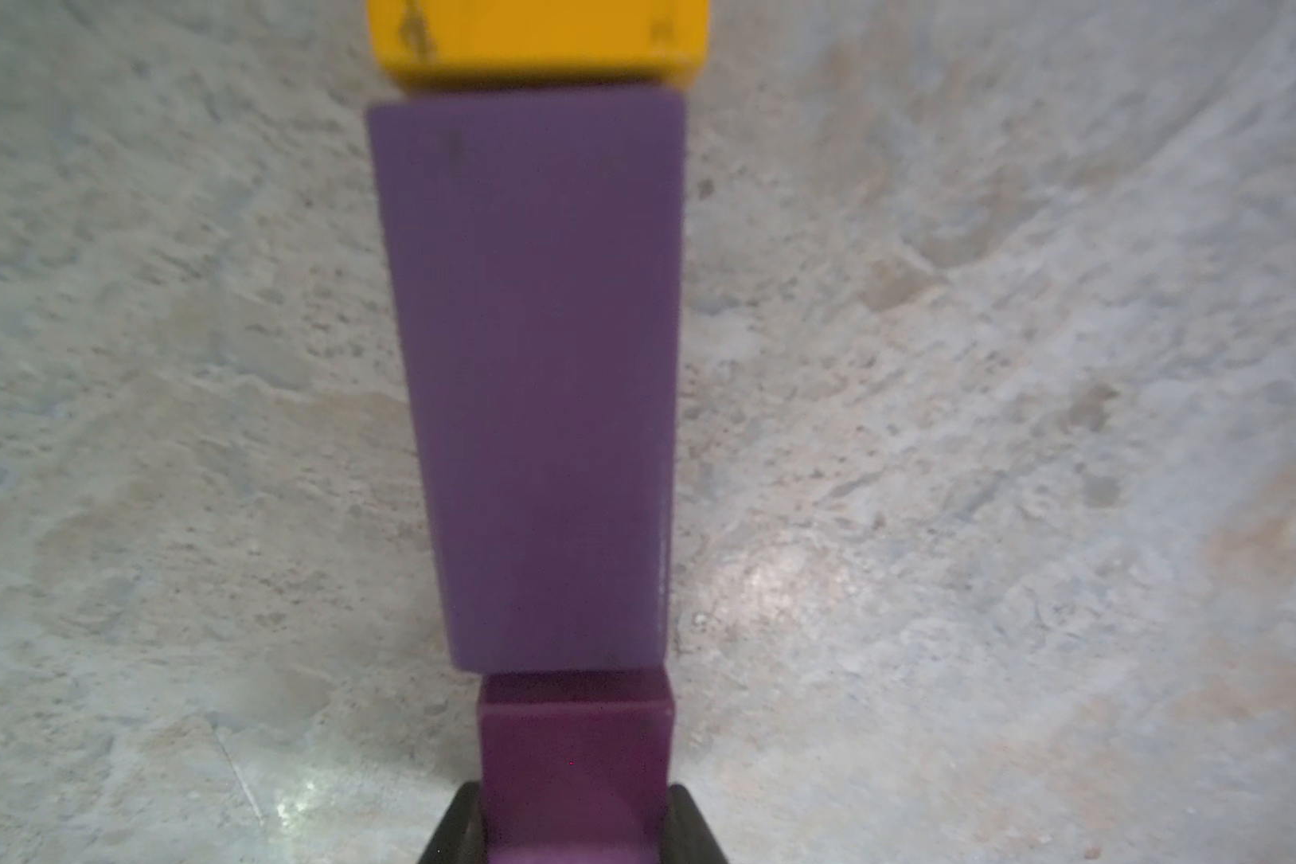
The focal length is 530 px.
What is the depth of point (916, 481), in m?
0.08
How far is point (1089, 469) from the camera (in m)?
0.08
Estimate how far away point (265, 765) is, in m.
0.10
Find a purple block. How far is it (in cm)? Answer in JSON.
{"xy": [588, 854], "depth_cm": 8.4}
